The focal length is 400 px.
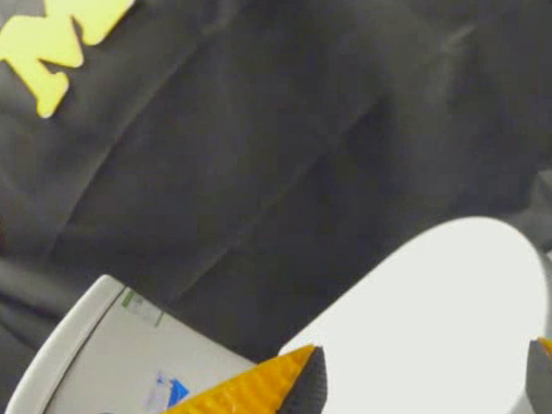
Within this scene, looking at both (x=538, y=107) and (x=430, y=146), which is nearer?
(x=538, y=107)

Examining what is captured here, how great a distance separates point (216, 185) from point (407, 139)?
482 mm

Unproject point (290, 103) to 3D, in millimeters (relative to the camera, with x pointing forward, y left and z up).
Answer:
(898, -23, 266)

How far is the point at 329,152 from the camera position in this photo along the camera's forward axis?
94.8 centimetres

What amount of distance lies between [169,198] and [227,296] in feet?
1.20

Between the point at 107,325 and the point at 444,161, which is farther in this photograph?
the point at 444,161

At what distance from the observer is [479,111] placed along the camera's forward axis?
2.672 feet

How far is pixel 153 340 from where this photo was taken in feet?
1.87

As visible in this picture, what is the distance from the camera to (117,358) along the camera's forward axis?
493 mm

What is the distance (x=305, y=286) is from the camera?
113.2cm

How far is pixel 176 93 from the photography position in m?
0.89

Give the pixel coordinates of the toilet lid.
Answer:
[419,346]

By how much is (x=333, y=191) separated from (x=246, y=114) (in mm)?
302

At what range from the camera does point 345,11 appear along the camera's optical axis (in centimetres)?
78.9

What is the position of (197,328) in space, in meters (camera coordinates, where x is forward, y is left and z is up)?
(1.213, 0.274, -0.424)

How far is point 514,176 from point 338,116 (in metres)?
0.47

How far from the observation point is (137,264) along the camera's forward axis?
110.3 centimetres

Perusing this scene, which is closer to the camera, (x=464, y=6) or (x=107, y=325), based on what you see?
(x=107, y=325)
